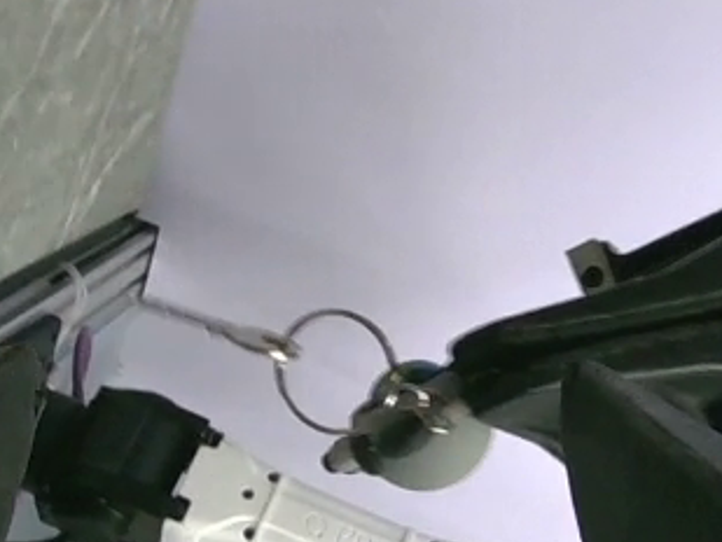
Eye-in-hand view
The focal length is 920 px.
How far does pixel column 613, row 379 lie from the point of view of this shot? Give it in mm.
127
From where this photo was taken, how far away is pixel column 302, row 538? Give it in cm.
51.4
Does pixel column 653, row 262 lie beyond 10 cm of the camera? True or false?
True.
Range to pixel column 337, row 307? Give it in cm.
81.6
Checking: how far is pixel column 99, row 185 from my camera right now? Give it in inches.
25.7
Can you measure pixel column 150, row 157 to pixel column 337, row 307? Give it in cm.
20.9
